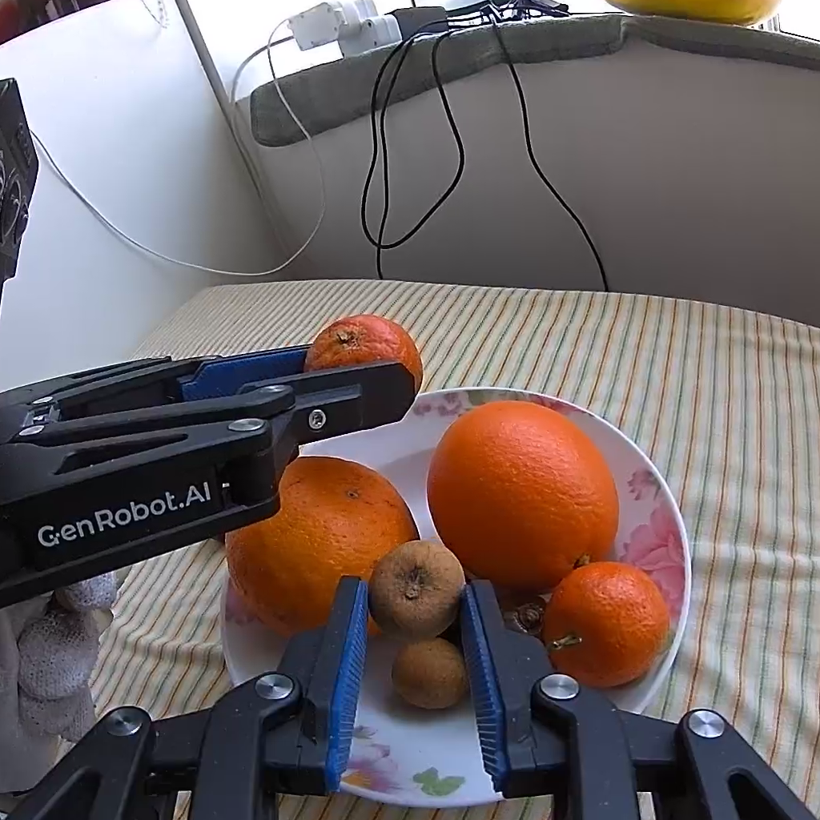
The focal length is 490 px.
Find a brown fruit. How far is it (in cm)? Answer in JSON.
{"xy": [416, 585], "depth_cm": 11.9}
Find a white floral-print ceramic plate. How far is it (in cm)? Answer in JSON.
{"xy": [420, 759], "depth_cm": 13.3}
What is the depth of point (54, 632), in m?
0.099
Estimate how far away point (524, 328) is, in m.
0.298
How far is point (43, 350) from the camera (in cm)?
37.4
